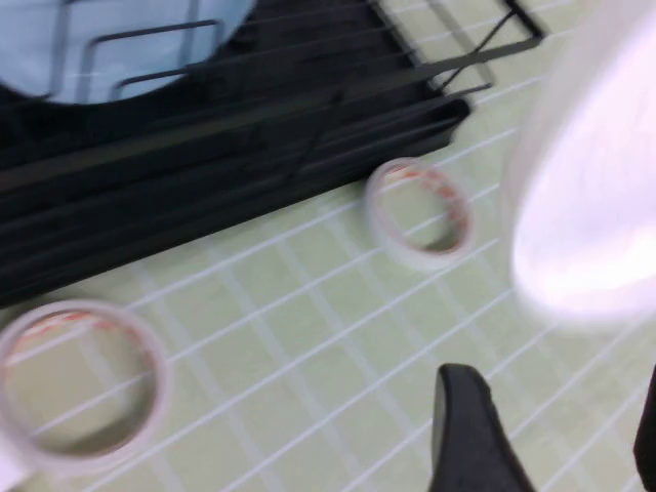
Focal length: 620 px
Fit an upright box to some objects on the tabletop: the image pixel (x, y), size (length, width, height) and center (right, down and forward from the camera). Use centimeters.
white tape roll: [380, 226], [9.2, 9.1, 1.8], [6.9, -2.3, 48.6] cm

